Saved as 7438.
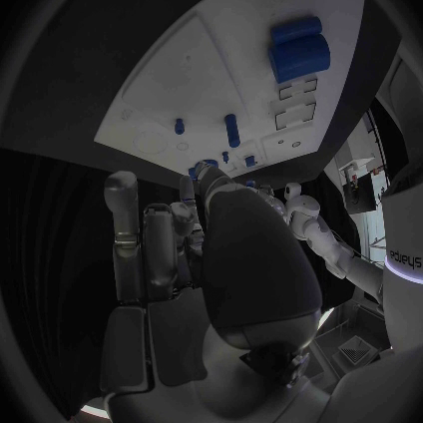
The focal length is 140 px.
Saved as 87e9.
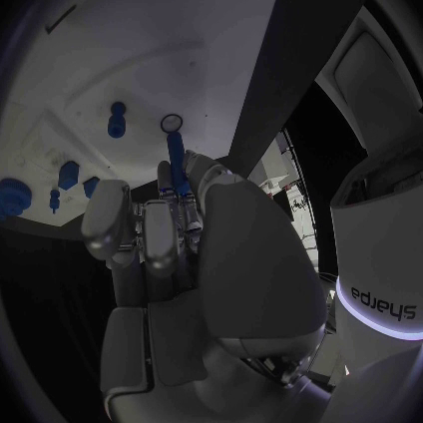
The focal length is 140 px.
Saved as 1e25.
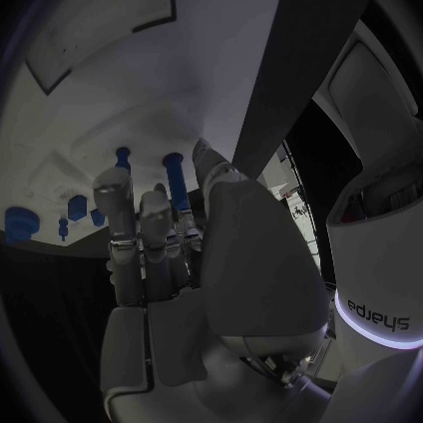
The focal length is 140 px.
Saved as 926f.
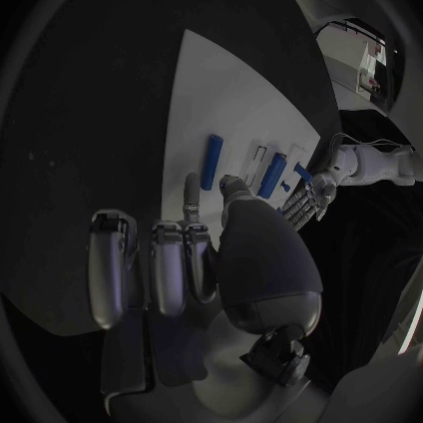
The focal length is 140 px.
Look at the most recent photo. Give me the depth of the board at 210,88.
10.2 centimeters
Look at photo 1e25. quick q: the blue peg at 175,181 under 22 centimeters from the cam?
yes
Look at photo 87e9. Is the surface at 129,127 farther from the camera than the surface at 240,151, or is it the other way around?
the surface at 240,151
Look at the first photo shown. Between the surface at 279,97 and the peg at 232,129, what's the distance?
7.5 centimeters
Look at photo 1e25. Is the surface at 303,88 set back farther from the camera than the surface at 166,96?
yes
